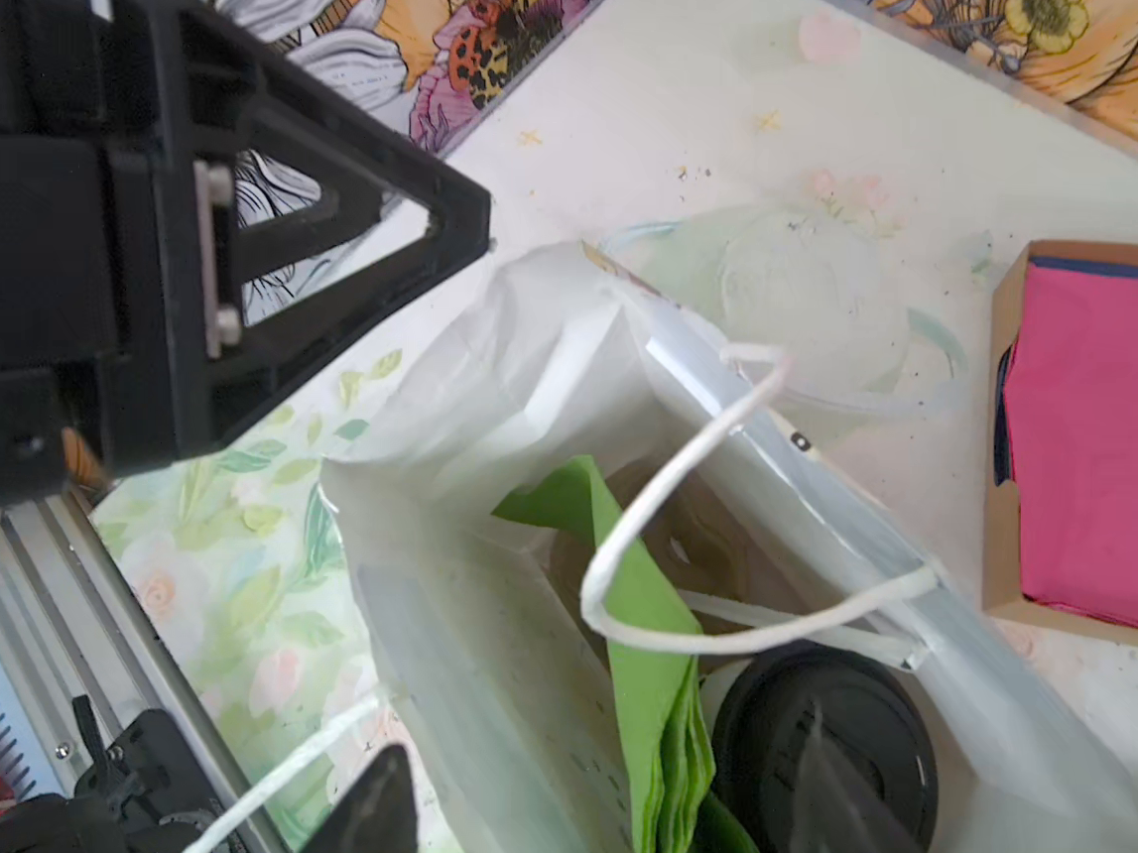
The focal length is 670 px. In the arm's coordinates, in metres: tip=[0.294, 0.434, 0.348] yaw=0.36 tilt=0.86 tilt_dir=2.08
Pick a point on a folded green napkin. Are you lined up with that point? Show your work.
Folded green napkin: pixel (651, 698)
Where the gripper would land if it went straight down: (653, 739)
Gap right in the picture ≈ 0.000 m
Gap up in the picture ≈ 0.009 m
Picture right, in the arm's axes = (cos(yaw), sin(yaw)) = (cos(0.36), sin(0.36)) = (0.936, 0.352)
Picture up, in the arm's axes = (-sin(yaw), cos(yaw)) = (-0.352, 0.936)
Move = gap right * picture right + gap up * picture up = 0.000 * (0.936, 0.352) + 0.009 * (-0.352, 0.936) = (-0.003, 0.008) m
Target = tip + move = (0.294, 0.434) + (-0.003, 0.008) = (0.291, 0.442) m
Distance to move = sqrt((-0.003)^2 + 0.008^2) = 0.009 m
Lined up (within 0.02 m)? 0.009 < 0.02, so yes
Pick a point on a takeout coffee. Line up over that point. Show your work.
Takeout coffee: pixel (867, 710)
Where the gripper would land if it went straight down: (653, 739)
Gap right in the picture ≈ 0.069 m
Gap up in the picture ≈ 0.003 m
Picture right, in the arm's axes = (cos(yaw), sin(yaw)) = (cos(0.36), sin(0.36)) = (0.936, 0.352)
Picture up, in the arm's axes = (-sin(yaw), cos(yaw)) = (-0.352, 0.936)
Move = gap right * picture right + gap up * picture up = 0.069 * (0.936, 0.352) + 0.003 * (-0.352, 0.936) = (0.064, 0.027) m
Target = tip + move = (0.294, 0.434) + (0.064, 0.027) = (0.358, 0.461) m
Distance to move = sqrt(0.064^2 + 0.027^2) = 0.069 m
Lined up before moving (within 0.02 m)? 0.069 >= 0.02, so no
